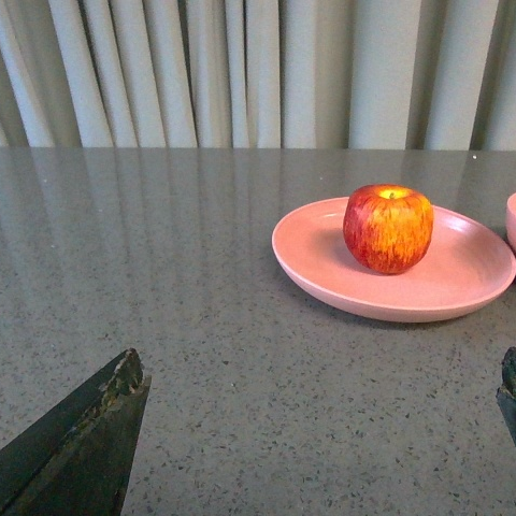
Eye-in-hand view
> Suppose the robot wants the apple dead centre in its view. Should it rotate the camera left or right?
right
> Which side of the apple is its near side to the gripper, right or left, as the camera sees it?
left
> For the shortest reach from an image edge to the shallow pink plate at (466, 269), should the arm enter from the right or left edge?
right
